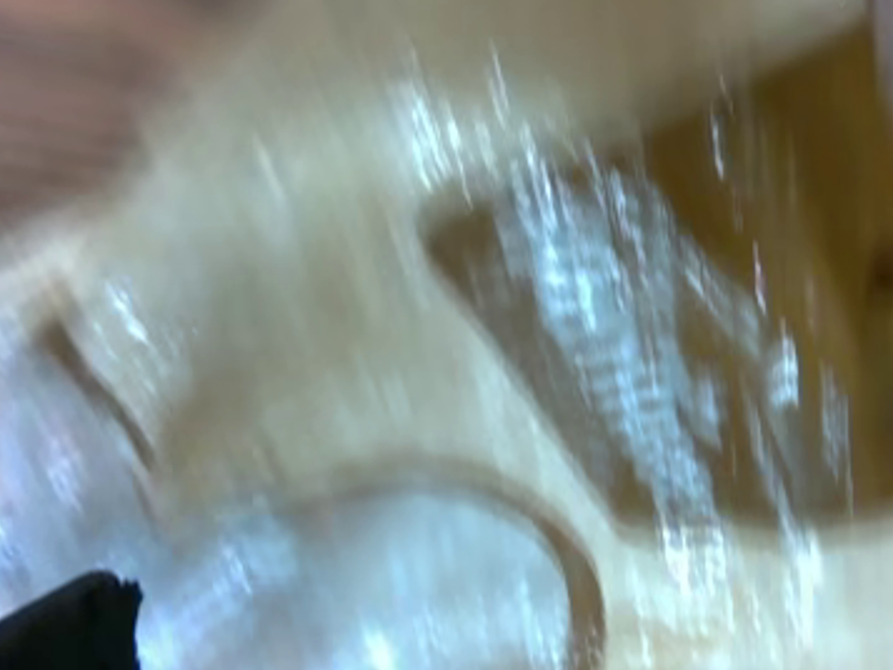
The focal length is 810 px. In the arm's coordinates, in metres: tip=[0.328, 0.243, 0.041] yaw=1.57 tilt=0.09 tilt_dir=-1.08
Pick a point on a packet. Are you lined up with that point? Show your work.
Packet: at (599, 351)
Going straight down, the gripper lands at: (588, 406)
Gap right in the image ≈ 0.002 m
Gap up in the image ≈ 0.010 m
Image right, in the arm's axes = (cos(yaw), sin(yaw)) = (cos(1.57), sin(1.57)) = (0.001, 1.000)
Image up, in the arm's axes = (-sin(yaw), cos(yaw)) = (-1.000, 0.001)
Move = gap right * image right + gap up * image up = 0.002 * (0.001, 1.000) + 0.010 * (-1.000, 0.001) = (-0.010, 0.002) m
Target = tip + move = (0.328, 0.243) + (-0.010, 0.002) = (0.318, 0.245) m
Length of the move = sqrt((-0.010)^2 + 0.002^2) = 0.010 m
Lined up (within 0.02 m)? 0.010 < 0.02, so yes
